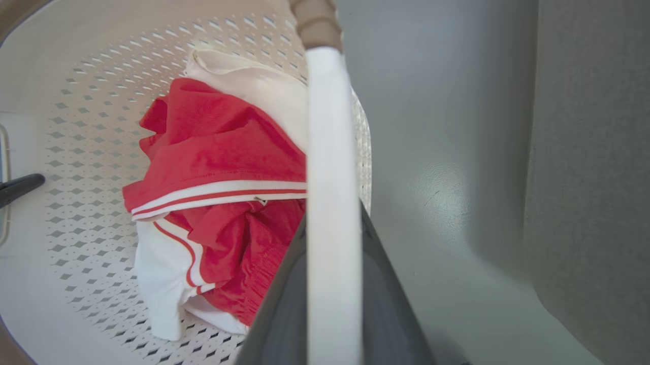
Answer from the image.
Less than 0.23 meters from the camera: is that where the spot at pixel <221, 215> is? Yes
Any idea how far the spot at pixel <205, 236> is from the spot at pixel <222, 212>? roughly 0.020 meters
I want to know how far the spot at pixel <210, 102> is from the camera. Around 0.179 meters.
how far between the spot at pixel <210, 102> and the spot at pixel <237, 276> Around 0.128 meters.
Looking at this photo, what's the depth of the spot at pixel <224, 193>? About 0.156 meters from the camera.
